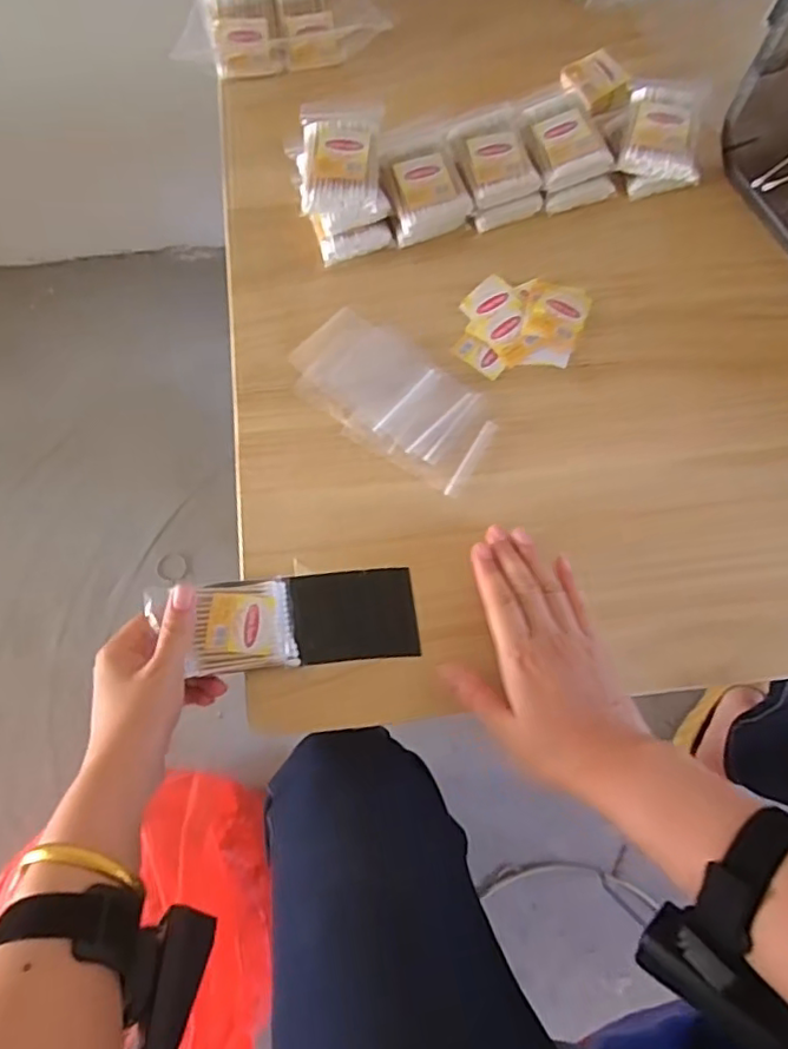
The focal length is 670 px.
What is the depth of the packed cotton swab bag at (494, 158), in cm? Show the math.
Endpoints: (475, 114), (510, 202)
True span ≈ 7.6 cm
Span in pixels = sqrt((510 - 475)^2 + (202 - 114)^2) = 95 px
Distance from the camera = focal length * true span / span in pixels = 670 * 7.6 / 95 = 53.6 cm
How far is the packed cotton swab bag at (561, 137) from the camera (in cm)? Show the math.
Endpoints: (550, 96), (581, 183)
True span ≈ 7.6 cm
Span in pixels = sqrt((581 - 550)^2 + (183 - 96)^2) = 92 px
Distance from the camera = focal length * true span / span in pixels = 670 * 7.6 / 92 = 55.3 cm
